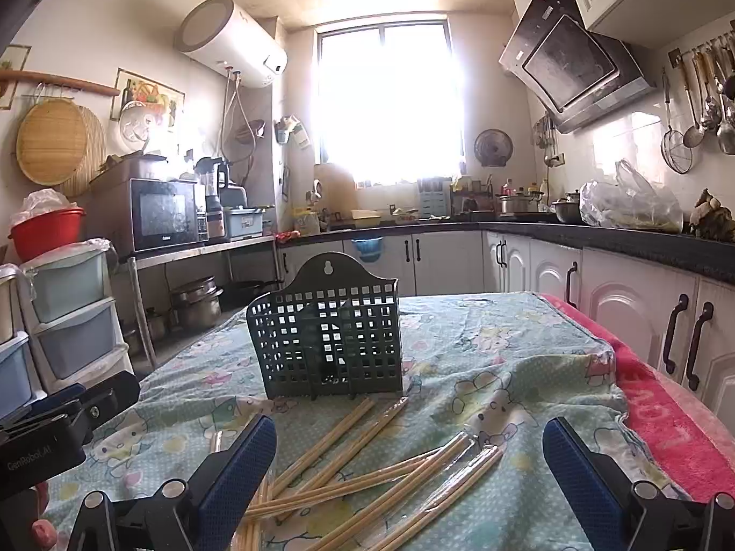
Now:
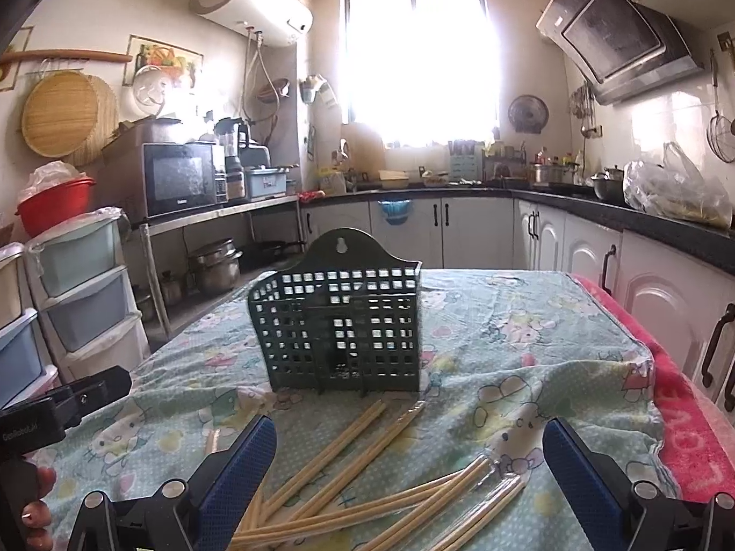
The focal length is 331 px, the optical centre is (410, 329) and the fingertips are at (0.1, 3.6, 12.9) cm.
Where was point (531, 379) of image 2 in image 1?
[501, 373]
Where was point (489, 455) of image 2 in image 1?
[469, 431]
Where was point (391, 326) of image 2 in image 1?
[375, 334]
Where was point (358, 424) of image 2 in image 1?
[350, 418]
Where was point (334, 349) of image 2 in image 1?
[324, 361]
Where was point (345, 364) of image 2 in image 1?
[334, 374]
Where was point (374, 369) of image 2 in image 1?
[361, 373]
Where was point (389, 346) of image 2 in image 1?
[374, 352]
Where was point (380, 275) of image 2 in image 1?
[363, 293]
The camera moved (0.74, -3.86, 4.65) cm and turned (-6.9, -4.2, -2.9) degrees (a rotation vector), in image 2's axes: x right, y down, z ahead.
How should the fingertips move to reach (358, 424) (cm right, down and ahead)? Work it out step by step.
In image 1: (350, 418)
Lens distortion: small
With the camera's turn undone = (350, 418) rotated by (6.9, 4.2, 2.9) degrees = (373, 373)
Parallax in y = 373 − 424 = -51 px
Pixels from centre = 373 − 329 = 44 px
Depth = (focal length × move down − pixels from centre × move ahead) / parallax = (331 × (-3.86) − 44 × 4.65) / (-51) = (-1277.66 − 204.6) / (-51) = -1482.26 / (-51) = 29.1 cm
Right of the camera ≈ -4.7 cm
Down from the camera ≈ 8.7 cm
From the fingertips = (right, down, depth) − fingertips = (-4.7, 8.7, 29.1) − (0.1, 3.6, 12.9) = (-4.8, 5.1, 16.2) cm
If I closed now, would that point be between the fingertips? no
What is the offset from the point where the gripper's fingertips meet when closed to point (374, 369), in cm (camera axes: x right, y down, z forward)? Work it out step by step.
In image 1: (361, 373)
Lens distortion: small
With the camera's turn undone = (361, 373) rotated by (6.9, 4.2, 2.9) degrees = (385, 331)
Parallax in y = 331 − 369 = -38 px
Pixels from centre = 331 − 329 = 2 px
Depth = (focal length × move down − pixels from centre × move ahead) / parallax = (331 × (-3.86) − 2 × 4.65) / (-38) = (-1277.66 − 9.3) / (-38) = -1286.96 / (-38) = 33.9 cm
Right of the camera = (x − centre x) × depth / focal length = (374 − 410) × 33.9 / 331 = -3.7 cm
Down from the camera = (y − centre y) × depth / focal length = (369 − 329) × 33.9 / 331 = 4.1 cm
From the fingertips = (right, down, depth) − fingertips = (-3.7, 4.1, 33.9) − (0.1, 3.6, 12.9) = (-3.8, 0.5, 21.0) cm
If I closed now, would that point be between the fingertips? no
